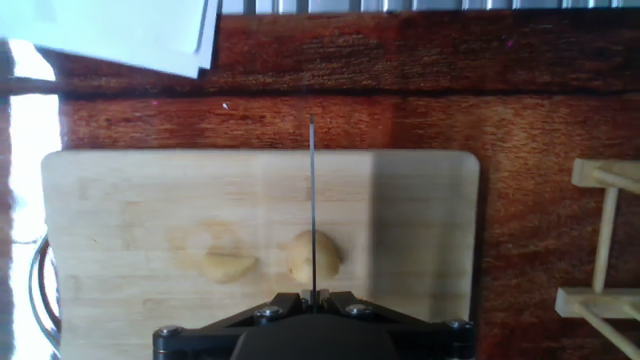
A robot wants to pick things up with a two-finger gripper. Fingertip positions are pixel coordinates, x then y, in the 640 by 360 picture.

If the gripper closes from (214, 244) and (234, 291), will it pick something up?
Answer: Yes

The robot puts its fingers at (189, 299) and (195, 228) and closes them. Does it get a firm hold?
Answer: No

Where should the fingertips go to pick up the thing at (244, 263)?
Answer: [[229, 245], [229, 291]]

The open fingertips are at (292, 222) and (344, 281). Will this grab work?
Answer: Yes

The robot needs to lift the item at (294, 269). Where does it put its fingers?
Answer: [[296, 210], [330, 210]]

